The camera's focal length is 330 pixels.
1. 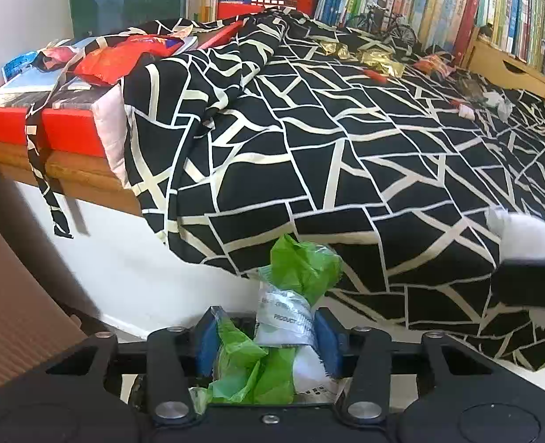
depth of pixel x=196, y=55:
333 millimeters
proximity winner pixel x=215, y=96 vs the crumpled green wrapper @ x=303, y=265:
the crumpled green wrapper @ x=303, y=265
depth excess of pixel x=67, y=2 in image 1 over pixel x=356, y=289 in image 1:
72 millimeters
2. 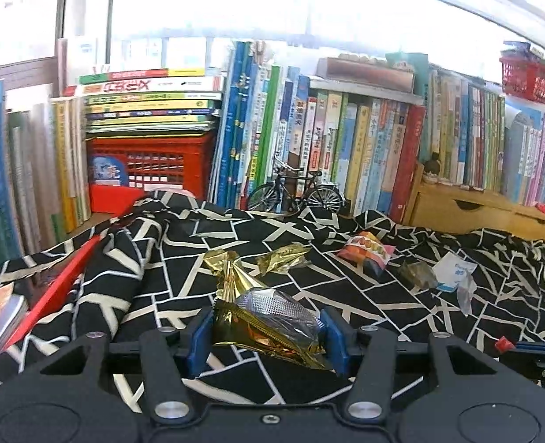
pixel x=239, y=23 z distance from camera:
705 millimeters
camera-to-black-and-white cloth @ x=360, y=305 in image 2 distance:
385 millimeters
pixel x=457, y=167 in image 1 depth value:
336 millimeters
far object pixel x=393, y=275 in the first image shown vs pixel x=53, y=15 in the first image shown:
pixel x=53, y=15 in the first image shown
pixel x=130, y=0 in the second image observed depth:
643 millimeters
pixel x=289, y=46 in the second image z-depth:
728 millimeters
